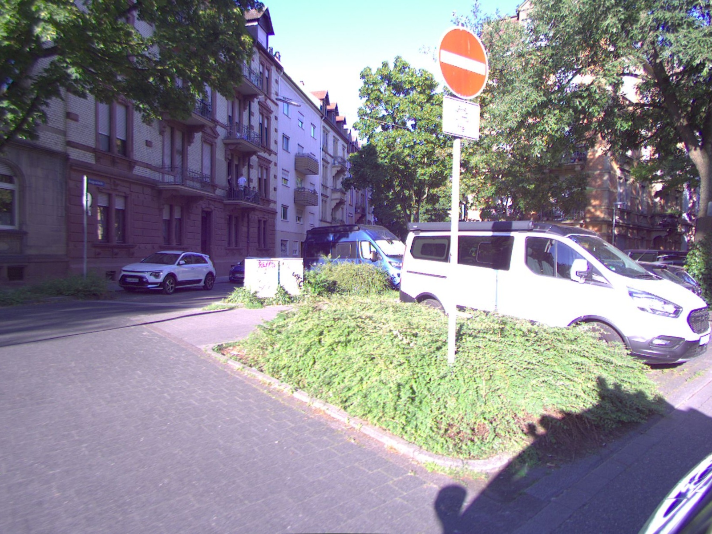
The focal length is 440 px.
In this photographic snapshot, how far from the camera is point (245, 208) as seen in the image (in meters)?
29.5

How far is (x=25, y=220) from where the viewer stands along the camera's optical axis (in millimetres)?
14511

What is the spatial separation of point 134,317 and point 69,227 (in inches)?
399

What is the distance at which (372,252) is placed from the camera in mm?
16326

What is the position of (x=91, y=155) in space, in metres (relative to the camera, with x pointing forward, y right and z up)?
(16.96, -10.44, 4.25)

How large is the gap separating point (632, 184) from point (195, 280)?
27274 mm

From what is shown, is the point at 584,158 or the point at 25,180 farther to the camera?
the point at 584,158

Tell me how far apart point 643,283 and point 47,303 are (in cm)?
1211

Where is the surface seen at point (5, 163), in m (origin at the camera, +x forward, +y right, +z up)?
(13.95, -11.47, 3.25)

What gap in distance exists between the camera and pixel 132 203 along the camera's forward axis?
19.3m

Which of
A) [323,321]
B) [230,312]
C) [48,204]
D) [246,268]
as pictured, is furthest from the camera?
[48,204]

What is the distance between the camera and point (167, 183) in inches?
812

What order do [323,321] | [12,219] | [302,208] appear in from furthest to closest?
[302,208] > [12,219] > [323,321]

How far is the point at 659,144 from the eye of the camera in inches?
611

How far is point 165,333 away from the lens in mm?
7159

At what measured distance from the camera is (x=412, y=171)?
26454 mm

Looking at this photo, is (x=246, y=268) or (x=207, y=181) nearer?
(x=246, y=268)

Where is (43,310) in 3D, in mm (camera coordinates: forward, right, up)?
(9124, -6642, -898)

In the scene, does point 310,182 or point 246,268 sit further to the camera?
point 310,182

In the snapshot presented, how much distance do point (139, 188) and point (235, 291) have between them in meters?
11.5

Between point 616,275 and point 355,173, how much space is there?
22.9 meters

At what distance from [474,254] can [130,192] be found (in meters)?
16.9

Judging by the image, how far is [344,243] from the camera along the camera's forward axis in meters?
17.5
